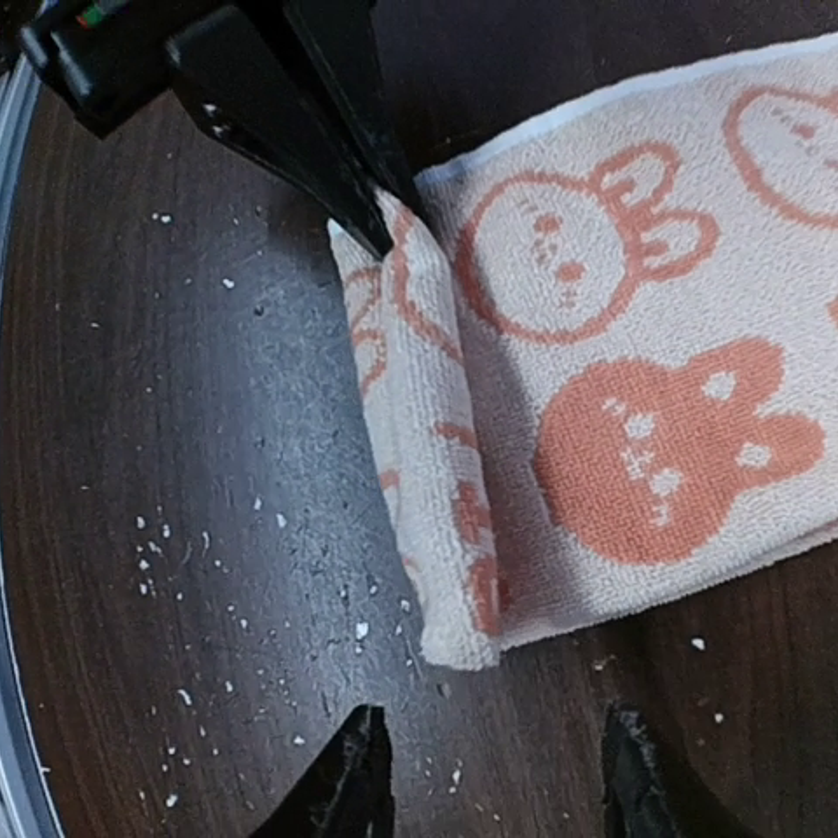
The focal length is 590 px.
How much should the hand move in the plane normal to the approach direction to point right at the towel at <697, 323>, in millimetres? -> Right by 49 mm / up by 53 mm.
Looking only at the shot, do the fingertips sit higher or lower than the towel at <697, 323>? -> Lower.
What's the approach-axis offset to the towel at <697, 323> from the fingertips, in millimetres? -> Approx. 70 mm.
